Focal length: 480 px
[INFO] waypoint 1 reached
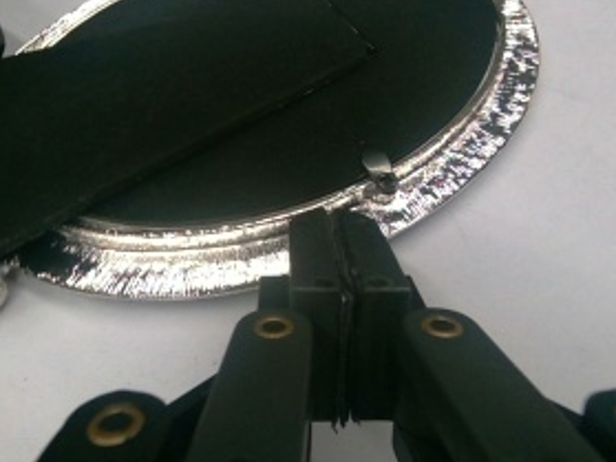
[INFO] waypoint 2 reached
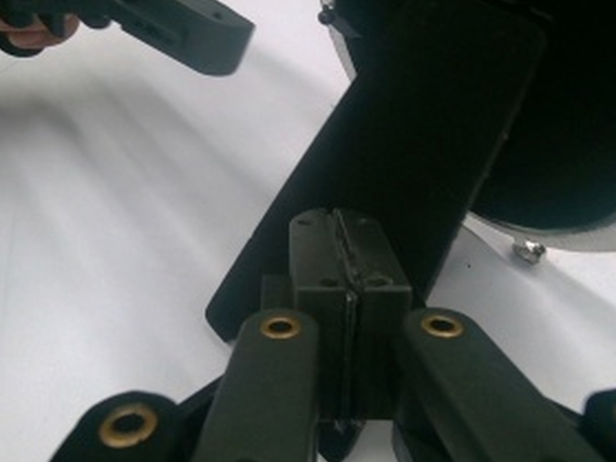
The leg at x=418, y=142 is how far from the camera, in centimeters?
12.3 centimetres
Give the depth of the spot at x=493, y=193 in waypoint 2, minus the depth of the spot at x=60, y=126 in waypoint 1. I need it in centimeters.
6.8 centimetres
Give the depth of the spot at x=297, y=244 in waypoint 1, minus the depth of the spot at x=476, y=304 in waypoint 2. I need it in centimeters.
-10.1 centimetres
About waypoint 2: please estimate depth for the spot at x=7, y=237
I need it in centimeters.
19.9 centimetres
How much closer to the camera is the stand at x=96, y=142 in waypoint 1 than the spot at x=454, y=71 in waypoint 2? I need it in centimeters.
2.4 centimetres
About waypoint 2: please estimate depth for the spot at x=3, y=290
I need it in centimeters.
18.2 centimetres
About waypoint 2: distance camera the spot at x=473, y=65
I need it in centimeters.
12.3 centimetres
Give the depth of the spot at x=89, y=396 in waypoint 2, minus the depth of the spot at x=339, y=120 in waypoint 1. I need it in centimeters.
4.4 centimetres
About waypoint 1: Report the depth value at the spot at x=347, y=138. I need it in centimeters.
10.9 centimetres
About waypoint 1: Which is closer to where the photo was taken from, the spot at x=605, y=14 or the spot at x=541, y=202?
the spot at x=541, y=202
